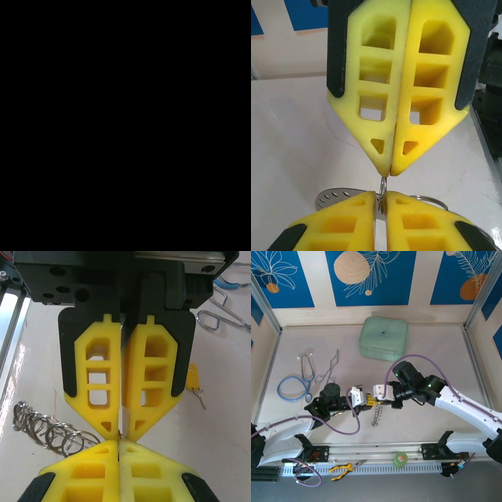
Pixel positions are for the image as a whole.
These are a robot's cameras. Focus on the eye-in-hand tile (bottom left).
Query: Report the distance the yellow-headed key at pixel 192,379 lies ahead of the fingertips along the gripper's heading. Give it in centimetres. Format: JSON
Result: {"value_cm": 22.7}
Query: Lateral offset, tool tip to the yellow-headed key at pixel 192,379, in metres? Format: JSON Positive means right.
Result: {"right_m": 0.121}
